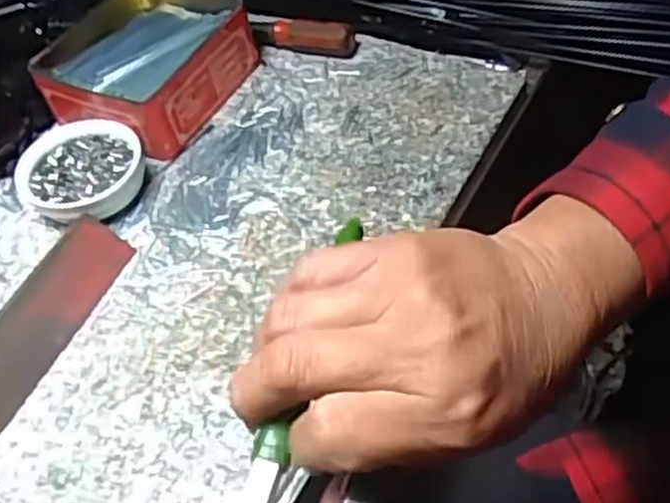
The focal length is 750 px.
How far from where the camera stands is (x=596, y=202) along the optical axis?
278mm

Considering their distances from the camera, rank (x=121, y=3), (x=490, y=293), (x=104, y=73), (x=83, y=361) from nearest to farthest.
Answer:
(x=490, y=293) < (x=83, y=361) < (x=104, y=73) < (x=121, y=3)

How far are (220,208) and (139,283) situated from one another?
67 millimetres

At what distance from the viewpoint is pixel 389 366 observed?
0.709ft

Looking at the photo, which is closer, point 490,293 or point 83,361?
point 490,293

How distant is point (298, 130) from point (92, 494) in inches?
10.00

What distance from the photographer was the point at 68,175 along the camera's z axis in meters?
0.48

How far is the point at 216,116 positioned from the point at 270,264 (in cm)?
14.0

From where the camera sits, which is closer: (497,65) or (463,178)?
(463,178)

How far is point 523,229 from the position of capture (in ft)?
0.91

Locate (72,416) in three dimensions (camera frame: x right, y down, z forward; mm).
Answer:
(-129, 82, 389)

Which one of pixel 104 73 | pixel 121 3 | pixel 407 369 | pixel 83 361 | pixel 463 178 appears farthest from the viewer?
pixel 121 3

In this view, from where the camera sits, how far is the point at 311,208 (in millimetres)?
457

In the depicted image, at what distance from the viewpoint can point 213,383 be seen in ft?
1.27

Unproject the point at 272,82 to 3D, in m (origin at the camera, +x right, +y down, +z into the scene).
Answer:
(-0.044, -0.121, 0.540)

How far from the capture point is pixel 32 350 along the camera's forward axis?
0.41 metres

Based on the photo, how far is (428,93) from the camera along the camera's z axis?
0.51 metres

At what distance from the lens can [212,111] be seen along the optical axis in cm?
51.9

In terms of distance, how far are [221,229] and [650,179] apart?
260 millimetres

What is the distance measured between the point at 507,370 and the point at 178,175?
1.028 feet

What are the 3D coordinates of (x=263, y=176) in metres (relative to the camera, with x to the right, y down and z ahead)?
(-0.044, -0.047, 0.480)

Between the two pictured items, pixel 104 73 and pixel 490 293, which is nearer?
pixel 490 293

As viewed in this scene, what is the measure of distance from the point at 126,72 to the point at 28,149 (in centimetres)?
7.9
